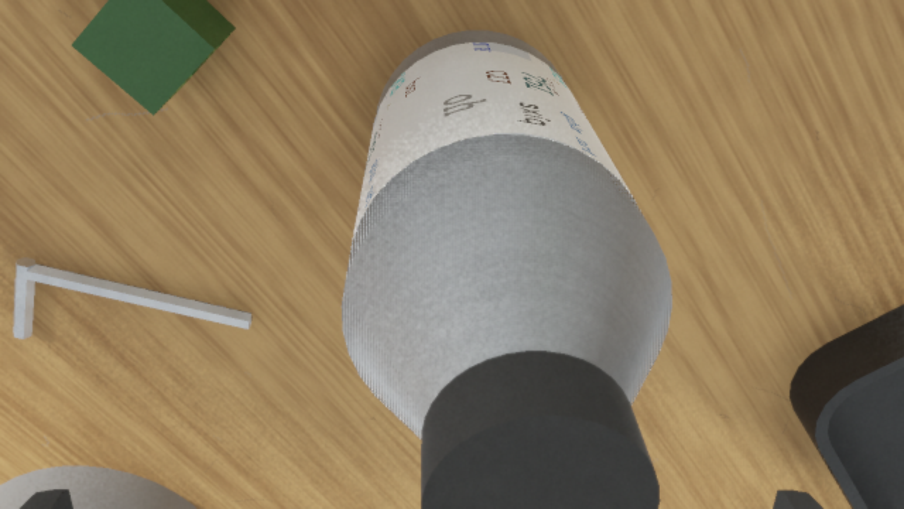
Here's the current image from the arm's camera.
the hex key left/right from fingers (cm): left by 10
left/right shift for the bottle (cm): right by 1
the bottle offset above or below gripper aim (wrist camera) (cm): up by 3
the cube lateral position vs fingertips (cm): left by 7
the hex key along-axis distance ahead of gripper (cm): 13
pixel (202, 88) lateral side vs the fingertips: left
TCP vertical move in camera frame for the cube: up
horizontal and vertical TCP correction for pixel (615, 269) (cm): right by 3; up by 3
